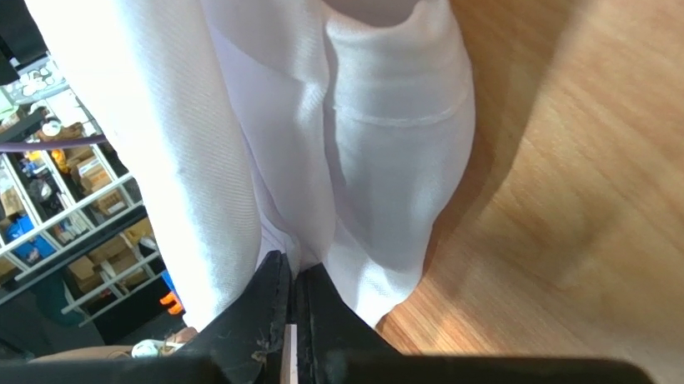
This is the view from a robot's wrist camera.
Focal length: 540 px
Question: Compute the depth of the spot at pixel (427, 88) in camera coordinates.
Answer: 8.4 cm

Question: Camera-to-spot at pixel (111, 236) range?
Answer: 421.0 cm

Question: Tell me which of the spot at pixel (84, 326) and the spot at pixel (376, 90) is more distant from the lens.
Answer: The spot at pixel (84, 326)

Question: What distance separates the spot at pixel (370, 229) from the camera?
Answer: 11.9 cm

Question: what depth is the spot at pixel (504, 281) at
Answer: 10.8 cm

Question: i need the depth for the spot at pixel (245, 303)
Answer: 10.3 cm

